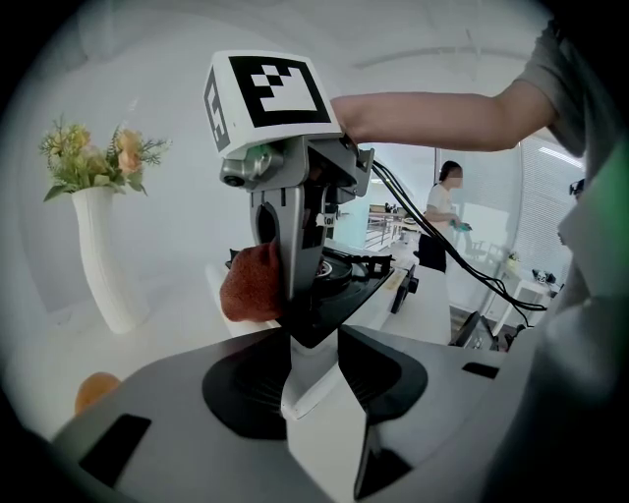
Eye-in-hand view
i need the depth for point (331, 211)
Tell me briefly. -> 54.4 centimeters.
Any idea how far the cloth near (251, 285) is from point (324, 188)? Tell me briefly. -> roughly 10.7 centimeters
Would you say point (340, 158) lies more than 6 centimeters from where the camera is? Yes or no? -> Yes.
